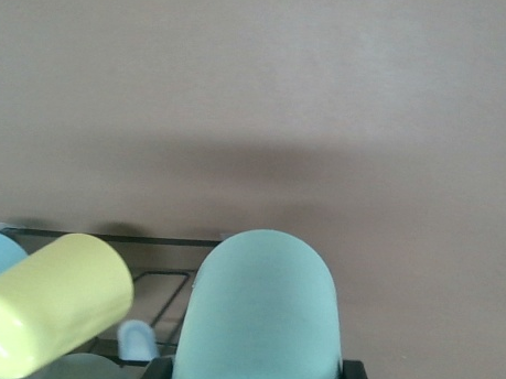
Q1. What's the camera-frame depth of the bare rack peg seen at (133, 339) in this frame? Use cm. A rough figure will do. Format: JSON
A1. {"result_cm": 35}

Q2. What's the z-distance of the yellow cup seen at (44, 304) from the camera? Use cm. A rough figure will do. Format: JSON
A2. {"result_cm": 25}

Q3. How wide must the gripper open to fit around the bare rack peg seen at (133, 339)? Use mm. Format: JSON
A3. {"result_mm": 30}

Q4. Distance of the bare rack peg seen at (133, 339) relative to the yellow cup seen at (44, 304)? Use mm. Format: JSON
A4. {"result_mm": 118}

